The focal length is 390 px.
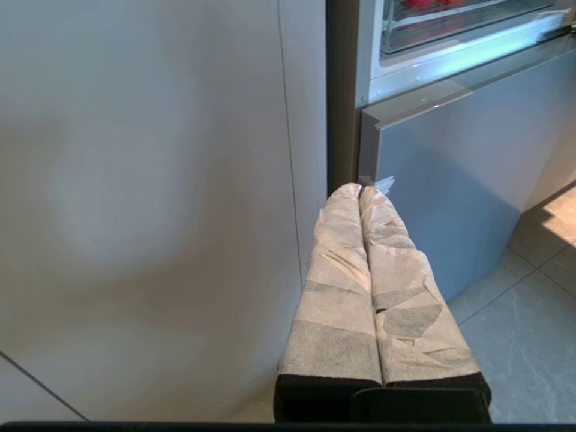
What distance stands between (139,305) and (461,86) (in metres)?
0.63

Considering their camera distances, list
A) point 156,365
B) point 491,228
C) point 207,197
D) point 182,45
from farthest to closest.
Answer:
point 491,228 > point 156,365 > point 207,197 > point 182,45

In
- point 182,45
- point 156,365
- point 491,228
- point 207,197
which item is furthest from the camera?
point 491,228

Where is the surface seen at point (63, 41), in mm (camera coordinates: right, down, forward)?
(-201, -157, 373)

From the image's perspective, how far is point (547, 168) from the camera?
122.6 centimetres

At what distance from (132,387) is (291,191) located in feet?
1.55

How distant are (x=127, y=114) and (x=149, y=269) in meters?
0.24

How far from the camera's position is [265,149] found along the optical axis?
1.892 feet

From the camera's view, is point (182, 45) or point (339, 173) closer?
point (182, 45)

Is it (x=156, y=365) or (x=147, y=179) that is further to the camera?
(x=156, y=365)

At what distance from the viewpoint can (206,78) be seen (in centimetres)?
46.4

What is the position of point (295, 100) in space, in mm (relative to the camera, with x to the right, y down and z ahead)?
(11, -162, 553)

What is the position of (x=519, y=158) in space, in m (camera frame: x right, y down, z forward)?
(0.544, -0.136, 0.876)

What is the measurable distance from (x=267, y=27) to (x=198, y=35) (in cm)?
8.5

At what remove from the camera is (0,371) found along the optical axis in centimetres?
55.8

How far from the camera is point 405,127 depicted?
579 millimetres

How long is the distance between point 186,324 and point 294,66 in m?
0.48

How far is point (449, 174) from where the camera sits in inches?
28.87

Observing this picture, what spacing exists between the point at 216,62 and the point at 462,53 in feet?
1.46

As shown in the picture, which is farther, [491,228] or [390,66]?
[491,228]

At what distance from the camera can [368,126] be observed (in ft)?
1.92

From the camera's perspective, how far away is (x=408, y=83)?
2.045 feet

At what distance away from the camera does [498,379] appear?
3.492 ft
